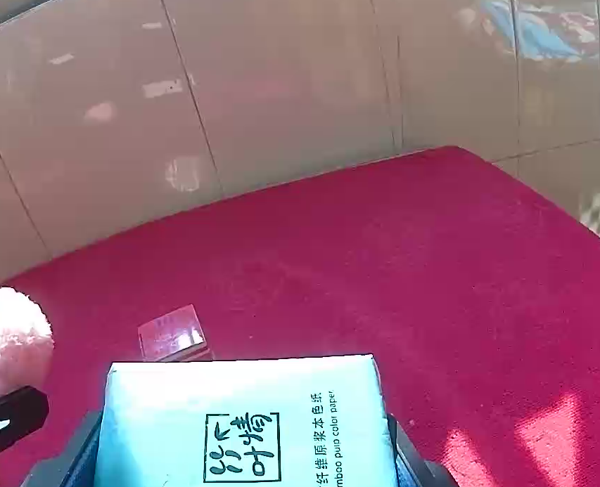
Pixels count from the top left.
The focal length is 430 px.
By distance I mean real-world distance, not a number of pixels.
> What's the length of the vector from the spot at x=181, y=467 to the spot at x=421, y=111?
454 millimetres
> Measure how far the spot at x=365, y=214 and the spot at x=465, y=201 are from each other.
87 millimetres
> Tell me the distance between the camera and the spot at x=212, y=278.
320 millimetres
> For this image, determine the depth of the spot at x=365, y=214.
355 millimetres
> How far back from the lens is the spot at x=181, y=467?
85 millimetres
> Which is farther from the spot the photo was taken from, the spot at x=465, y=201 or the spot at x=194, y=353?
the spot at x=465, y=201
> Which one is closer up, the spot at x=352, y=17 or the spot at x=421, y=111?
the spot at x=352, y=17
